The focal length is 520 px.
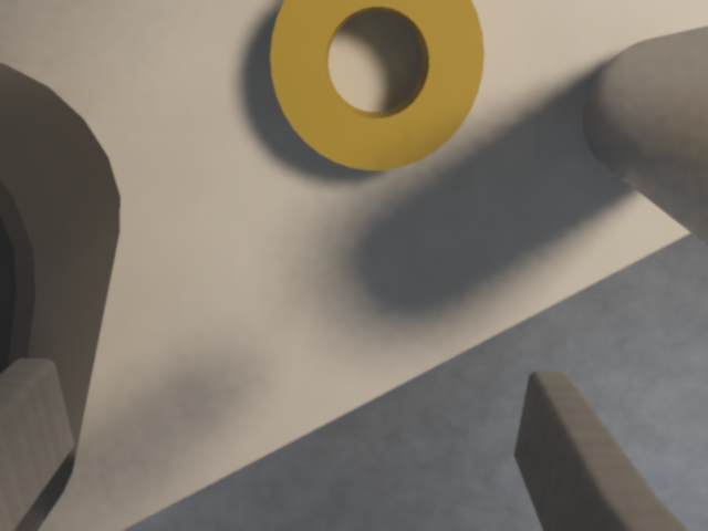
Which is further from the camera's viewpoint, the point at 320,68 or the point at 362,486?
the point at 362,486

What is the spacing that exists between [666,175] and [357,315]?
0.123 m

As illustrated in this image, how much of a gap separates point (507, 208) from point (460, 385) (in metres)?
0.867

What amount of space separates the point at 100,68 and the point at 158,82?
0.020 metres

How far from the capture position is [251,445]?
24.1 cm

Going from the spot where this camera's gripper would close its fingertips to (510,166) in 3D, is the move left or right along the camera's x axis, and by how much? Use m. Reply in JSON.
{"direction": "right", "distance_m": 0.068}

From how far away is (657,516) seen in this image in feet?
0.217

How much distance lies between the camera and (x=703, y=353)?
97.3 cm

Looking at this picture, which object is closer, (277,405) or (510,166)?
(510,166)

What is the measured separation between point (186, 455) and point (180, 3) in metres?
0.191

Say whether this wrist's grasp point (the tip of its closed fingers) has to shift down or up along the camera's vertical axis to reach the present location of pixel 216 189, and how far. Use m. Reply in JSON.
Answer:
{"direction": "up", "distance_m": 0.056}

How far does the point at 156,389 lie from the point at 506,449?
0.984 metres

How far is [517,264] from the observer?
204mm

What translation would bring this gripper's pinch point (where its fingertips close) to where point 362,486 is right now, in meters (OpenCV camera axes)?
(0.029, 0.445, 1.015)

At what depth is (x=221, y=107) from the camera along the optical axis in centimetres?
18.3

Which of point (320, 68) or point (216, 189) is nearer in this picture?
point (320, 68)

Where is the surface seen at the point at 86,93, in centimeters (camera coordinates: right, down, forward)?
(-9.3, -6.0, 18.2)

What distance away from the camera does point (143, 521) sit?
45.89 inches

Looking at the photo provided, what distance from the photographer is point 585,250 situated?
20.1cm

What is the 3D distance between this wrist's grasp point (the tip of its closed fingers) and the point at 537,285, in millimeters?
139

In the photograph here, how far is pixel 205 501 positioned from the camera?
1.139 m

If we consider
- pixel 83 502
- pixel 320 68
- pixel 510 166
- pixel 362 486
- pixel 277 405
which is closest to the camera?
pixel 320 68

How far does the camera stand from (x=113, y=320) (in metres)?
0.217

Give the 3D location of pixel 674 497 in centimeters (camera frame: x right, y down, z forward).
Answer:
(68.3, 49.4, 111.0)

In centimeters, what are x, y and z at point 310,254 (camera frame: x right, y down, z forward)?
(-1.7, -0.4, 20.4)

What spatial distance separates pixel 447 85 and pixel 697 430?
1.166m

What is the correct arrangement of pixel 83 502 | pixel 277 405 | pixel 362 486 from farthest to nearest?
1. pixel 362 486
2. pixel 83 502
3. pixel 277 405
